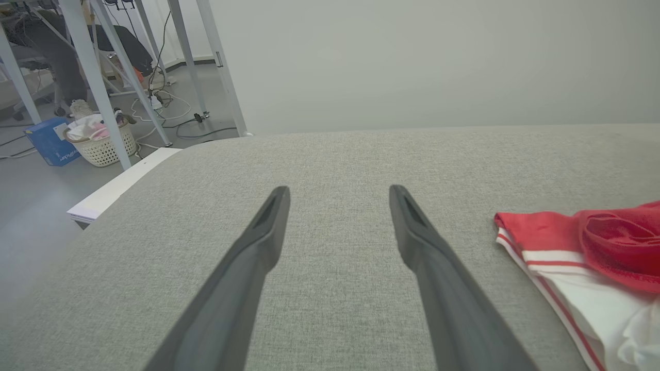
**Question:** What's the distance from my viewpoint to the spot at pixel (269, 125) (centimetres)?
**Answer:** approximately 69.7 cm

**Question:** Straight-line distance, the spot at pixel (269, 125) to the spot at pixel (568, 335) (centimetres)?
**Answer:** approximately 67.8 cm

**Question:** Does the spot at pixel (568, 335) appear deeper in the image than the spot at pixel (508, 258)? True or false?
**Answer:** false

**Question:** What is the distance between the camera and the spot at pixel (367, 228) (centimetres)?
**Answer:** approximately 23.3 cm

